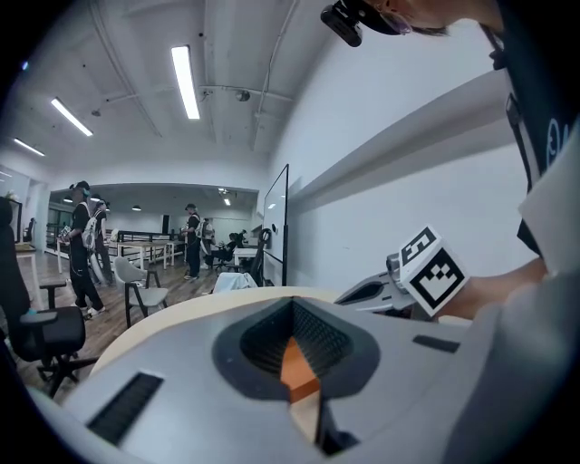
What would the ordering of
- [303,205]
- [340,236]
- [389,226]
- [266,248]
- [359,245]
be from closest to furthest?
[389,226] → [359,245] → [340,236] → [303,205] → [266,248]

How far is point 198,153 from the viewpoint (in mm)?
2566

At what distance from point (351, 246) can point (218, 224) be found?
4792mm

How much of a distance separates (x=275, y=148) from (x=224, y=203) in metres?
3.213

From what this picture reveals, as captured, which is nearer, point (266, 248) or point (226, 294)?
point (226, 294)

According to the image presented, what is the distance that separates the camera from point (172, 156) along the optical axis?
2.349m

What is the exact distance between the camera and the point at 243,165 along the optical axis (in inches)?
115.25

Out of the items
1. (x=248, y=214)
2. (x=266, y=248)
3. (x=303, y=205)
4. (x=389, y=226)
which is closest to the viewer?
(x=389, y=226)

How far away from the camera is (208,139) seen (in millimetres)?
2643

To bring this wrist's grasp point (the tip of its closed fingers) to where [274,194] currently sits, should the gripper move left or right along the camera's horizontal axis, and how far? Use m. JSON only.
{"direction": "left", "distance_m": 0.204}

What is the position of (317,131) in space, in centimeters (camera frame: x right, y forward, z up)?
(21.9, 95.4, 80.7)

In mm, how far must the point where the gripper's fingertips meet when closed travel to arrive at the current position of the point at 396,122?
660

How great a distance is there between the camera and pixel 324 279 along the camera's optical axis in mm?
1067

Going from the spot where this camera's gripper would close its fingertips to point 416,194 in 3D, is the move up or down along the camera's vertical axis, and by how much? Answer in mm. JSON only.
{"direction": "up", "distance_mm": 211}

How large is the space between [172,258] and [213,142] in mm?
3484

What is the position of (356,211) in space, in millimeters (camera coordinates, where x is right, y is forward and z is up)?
(408, 793, 122)

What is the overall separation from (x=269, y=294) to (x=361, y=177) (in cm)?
86.7

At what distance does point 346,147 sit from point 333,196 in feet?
1.369

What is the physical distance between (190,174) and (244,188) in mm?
1280

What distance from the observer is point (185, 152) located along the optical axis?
2457 millimetres

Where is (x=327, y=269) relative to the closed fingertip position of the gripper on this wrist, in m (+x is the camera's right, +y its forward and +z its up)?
(0.285, 0.929, -0.249)

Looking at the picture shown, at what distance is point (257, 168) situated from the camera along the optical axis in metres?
3.034

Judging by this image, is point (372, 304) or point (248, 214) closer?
point (372, 304)

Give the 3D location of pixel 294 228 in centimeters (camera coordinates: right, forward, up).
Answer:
(5.6, 171.8, 3.2)

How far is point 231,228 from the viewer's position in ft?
15.581

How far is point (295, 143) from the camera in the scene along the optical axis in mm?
1410

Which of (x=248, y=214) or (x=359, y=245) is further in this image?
(x=248, y=214)
